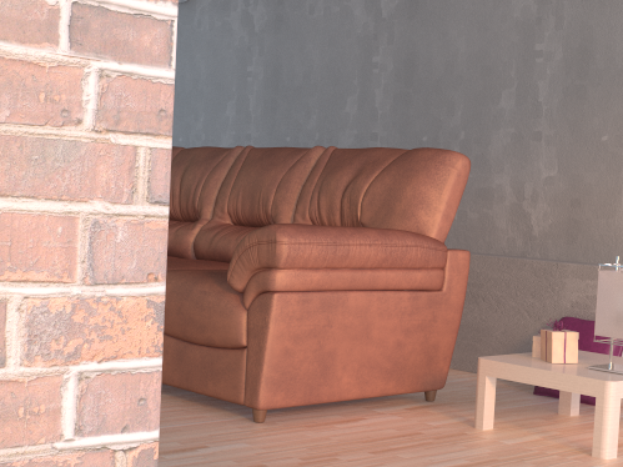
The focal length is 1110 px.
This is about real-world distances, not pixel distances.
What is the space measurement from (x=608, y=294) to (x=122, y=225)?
9.31 ft

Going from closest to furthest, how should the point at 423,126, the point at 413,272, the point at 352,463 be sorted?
the point at 352,463 < the point at 413,272 < the point at 423,126

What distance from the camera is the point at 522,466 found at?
3154 mm

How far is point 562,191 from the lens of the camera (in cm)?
479

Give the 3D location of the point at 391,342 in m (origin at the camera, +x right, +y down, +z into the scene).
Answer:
(0.28, 0.39, 3.91)

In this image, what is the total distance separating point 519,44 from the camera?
16.4 ft

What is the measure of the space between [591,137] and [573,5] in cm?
59

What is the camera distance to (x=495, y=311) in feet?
15.9

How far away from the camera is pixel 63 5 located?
84 centimetres

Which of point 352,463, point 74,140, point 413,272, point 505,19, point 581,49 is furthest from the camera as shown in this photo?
point 505,19

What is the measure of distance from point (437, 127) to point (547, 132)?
2.19ft

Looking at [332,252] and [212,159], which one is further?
[212,159]

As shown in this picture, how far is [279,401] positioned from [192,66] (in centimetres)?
372

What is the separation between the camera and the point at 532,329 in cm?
469

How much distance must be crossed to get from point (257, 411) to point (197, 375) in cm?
32

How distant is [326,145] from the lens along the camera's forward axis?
5.98 metres

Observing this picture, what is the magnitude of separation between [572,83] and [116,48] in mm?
4136

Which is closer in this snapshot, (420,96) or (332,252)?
(332,252)

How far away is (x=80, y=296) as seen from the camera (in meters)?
0.86

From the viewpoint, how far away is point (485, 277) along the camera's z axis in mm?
4896

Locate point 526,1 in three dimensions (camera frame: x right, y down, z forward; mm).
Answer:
(970, -1045, 4976)

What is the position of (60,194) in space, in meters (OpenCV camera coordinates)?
(-0.19, -0.03, 0.85)
